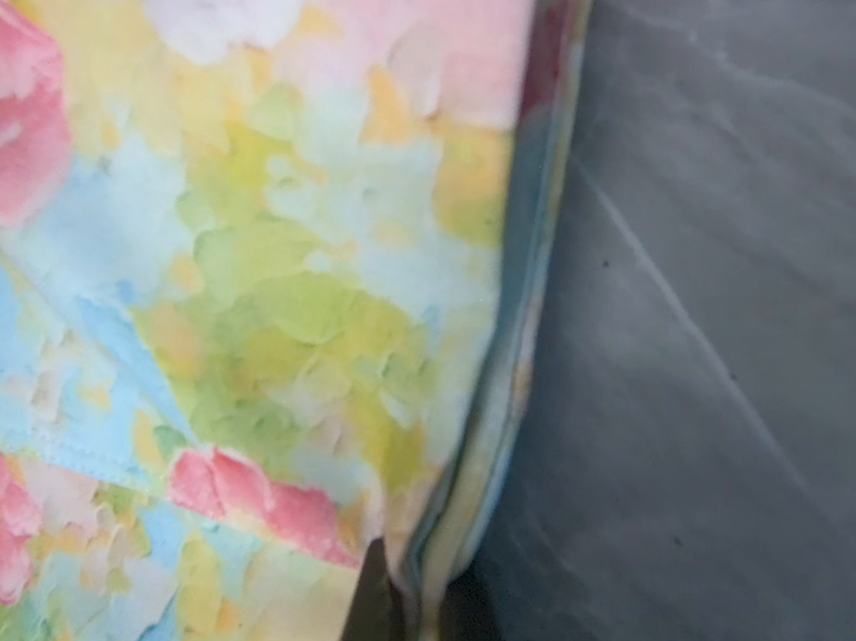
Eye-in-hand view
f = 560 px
To face the cloth @ (190, 80) head-on, the arm should shift in its camera frame up.
To line the gripper up with the cloth @ (190, 80), it needs to move 3 centimetres left.
Along where the gripper points, the separation between its tips and the cloth @ (190, 80) is 2 centimetres.
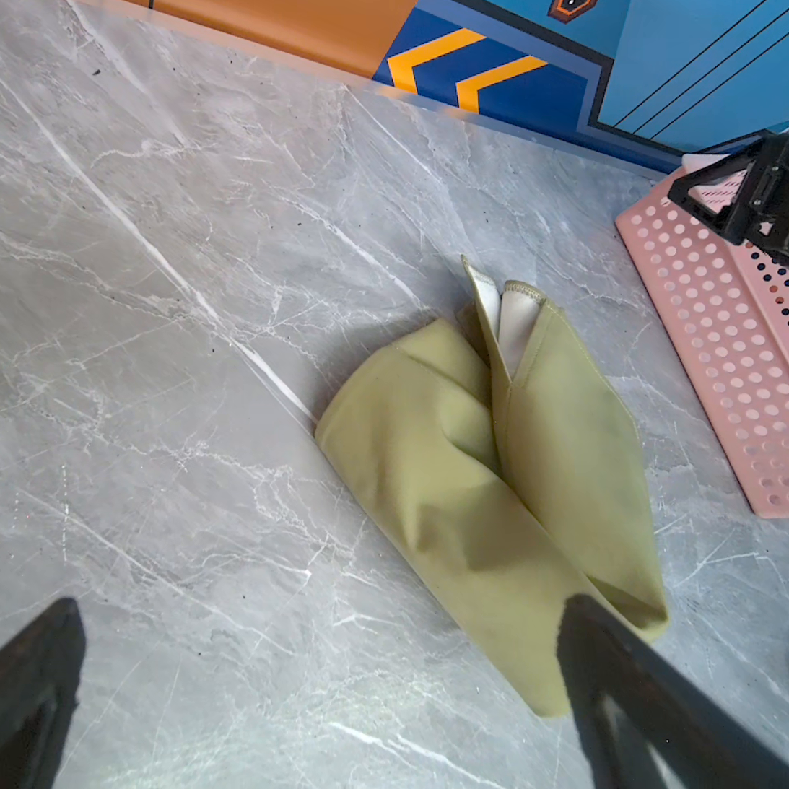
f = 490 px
To line the gripper up with the cloth @ (475, 486), it needs to move 9 centimetres right.
Along where the gripper points, the separation between its tips and the cloth @ (475, 486) is 15 centimetres.
